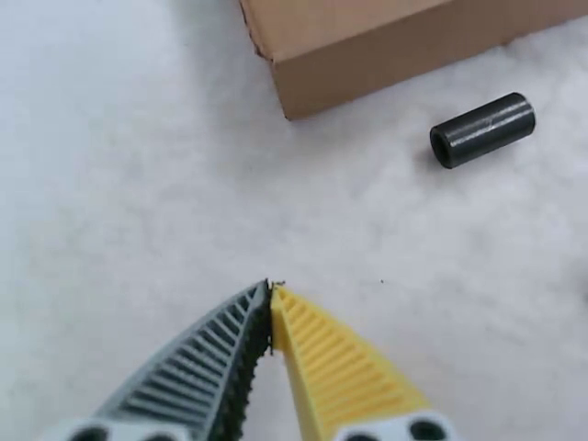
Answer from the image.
1. Depth of the loose sleeve @ (482, 129) from the viewer?
A) 0.111 m
B) 0.156 m
B
2. Edge to edge, how wide is the loose sleeve @ (482, 129), in m?
0.017 m.
